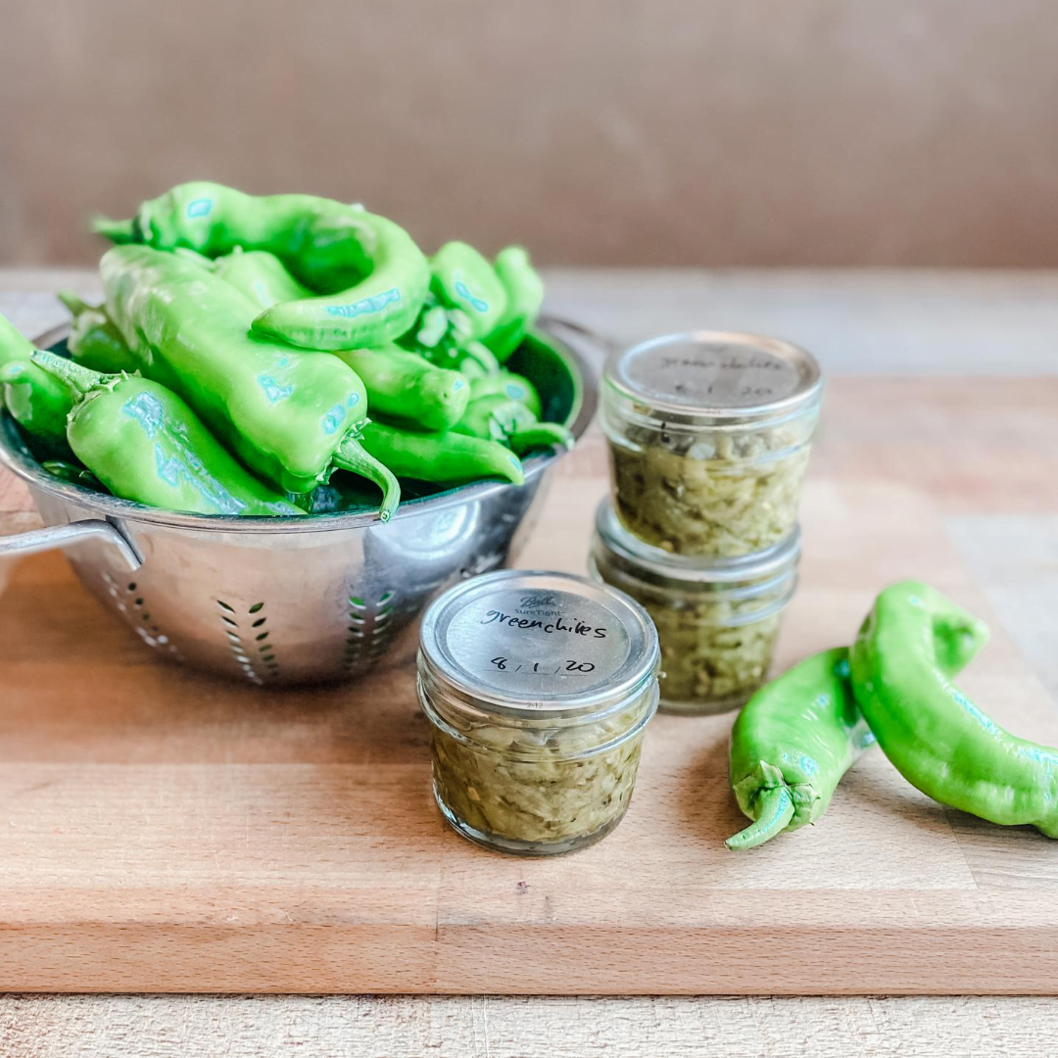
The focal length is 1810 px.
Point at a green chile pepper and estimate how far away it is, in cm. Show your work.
Location: (305, 255)
Opposite edges: (98, 220), (422, 303)
Apparent size = √((422 - 98)² + (303 - 220)²) = 334 px
Physical size ≈ 10.9 cm
Depth = focal length · physical size / apparent size = 1810 · 10.9 / 334 = 59.1 cm
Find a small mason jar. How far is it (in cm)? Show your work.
Location: (537, 708)
Opposite edges: (532, 854), (539, 572)
Apparent size = √((539 - 532)² + (854 - 572)²) = 282 px
Physical size ≈ 8.1 cm
Depth = focal length · physical size / apparent size = 1810 · 8.1 / 282 = 52.0 cm
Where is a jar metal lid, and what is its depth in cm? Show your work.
Location: (538, 644)
Opposite edges: (419, 637), (658, 651)
Apparent size = √((658 - 419)² + (651 - 637)²) = 239 px
Physical size ≈ 7.0 cm
Depth = focal length · physical size / apparent size = 1810 · 7.0 / 239 = 53.0 cm
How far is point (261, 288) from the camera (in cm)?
58.2
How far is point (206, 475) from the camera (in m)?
0.54
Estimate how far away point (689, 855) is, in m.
0.53
